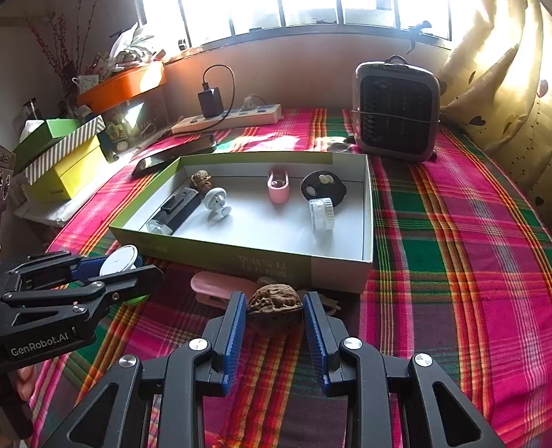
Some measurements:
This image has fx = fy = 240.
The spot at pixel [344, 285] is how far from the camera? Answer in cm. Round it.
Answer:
Looks like 15 cm.
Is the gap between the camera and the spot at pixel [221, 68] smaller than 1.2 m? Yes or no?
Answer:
yes
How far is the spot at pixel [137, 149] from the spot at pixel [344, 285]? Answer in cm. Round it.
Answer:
roughly 61 cm
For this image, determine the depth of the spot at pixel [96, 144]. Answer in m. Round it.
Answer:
Somewhere near 0.43 m.
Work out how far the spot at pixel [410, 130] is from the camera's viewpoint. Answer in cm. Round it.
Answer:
Roughly 25 cm.
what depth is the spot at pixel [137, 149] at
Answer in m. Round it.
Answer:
Roughly 0.53 m.
